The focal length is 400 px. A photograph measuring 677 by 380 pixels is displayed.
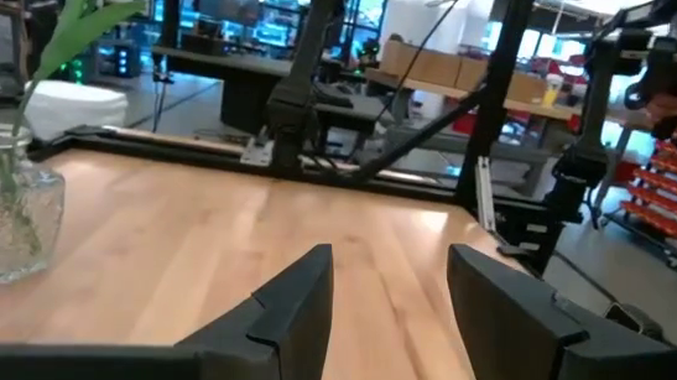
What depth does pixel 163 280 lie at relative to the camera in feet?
1.30

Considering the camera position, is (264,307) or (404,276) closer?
(264,307)

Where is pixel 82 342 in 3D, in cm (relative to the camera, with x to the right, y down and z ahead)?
(-19.3, 11.5, 30.4)

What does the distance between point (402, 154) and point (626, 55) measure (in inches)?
18.41

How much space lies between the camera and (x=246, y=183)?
68.8 centimetres

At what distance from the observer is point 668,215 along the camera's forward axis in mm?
3411

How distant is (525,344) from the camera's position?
0.216ft

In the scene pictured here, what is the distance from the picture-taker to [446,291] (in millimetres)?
471

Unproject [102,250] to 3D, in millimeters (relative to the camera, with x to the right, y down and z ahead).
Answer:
(-247, 63, 425)

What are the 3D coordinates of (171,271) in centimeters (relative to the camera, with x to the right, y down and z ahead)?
(-16.9, 8.3, 41.1)

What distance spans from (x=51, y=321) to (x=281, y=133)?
0.49 m

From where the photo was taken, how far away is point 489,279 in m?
0.08

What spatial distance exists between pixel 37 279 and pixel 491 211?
0.67 metres

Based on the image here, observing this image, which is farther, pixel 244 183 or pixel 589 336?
pixel 244 183

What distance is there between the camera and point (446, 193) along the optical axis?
0.81 m

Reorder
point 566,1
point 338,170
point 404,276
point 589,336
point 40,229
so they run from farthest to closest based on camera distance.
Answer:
point 566,1
point 338,170
point 404,276
point 40,229
point 589,336

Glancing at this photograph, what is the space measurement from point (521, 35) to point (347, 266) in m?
0.54

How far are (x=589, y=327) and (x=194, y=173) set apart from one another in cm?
68.7

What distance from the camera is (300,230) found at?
1.829 feet

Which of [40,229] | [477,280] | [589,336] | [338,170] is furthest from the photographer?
[338,170]

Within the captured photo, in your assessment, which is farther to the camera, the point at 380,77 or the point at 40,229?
the point at 380,77

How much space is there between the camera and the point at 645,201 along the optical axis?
3.62m

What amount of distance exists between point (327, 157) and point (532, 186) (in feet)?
8.47
